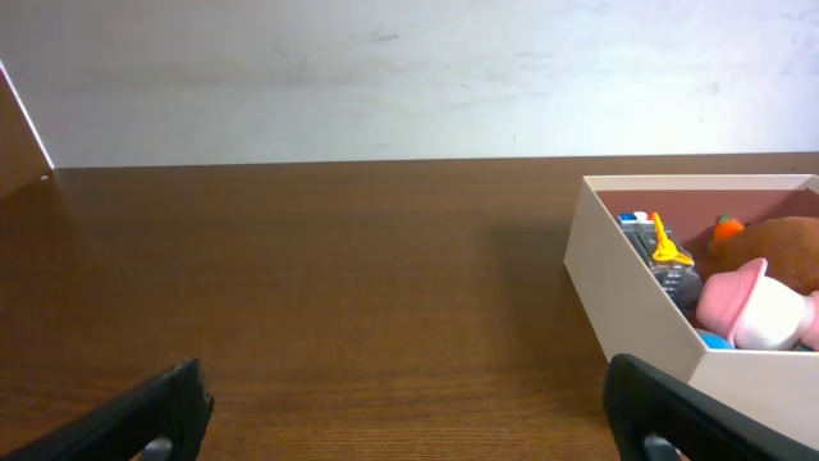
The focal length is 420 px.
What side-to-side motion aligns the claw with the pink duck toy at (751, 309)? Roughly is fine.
Right 20 cm

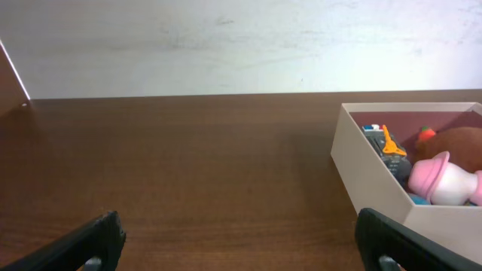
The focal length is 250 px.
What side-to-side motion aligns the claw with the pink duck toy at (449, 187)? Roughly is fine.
Right 21 cm

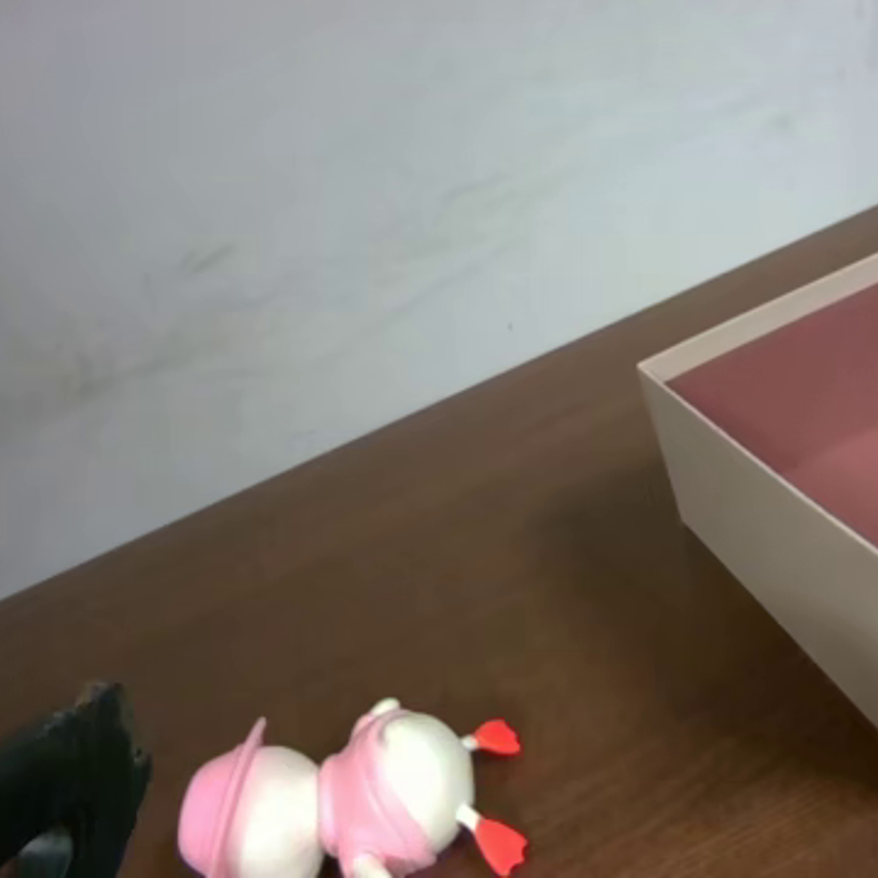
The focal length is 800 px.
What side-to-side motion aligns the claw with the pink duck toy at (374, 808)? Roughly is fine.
Left 5 cm

